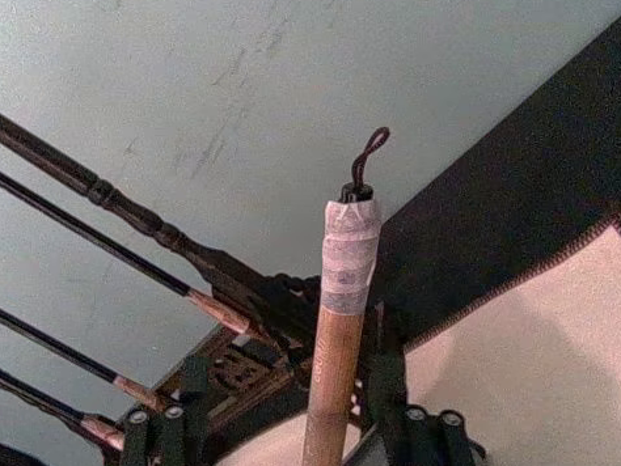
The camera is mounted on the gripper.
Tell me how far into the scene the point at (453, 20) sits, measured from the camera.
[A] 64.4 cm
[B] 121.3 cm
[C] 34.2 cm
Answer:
C
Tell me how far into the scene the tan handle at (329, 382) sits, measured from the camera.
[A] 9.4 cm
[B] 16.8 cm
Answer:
B
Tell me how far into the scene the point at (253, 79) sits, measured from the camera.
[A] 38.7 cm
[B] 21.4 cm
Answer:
A
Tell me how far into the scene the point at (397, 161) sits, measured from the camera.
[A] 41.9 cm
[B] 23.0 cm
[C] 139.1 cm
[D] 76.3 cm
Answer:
A
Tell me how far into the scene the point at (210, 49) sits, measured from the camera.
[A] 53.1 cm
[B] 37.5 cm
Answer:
B
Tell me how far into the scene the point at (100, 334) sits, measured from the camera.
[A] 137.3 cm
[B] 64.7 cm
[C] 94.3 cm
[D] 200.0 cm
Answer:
B
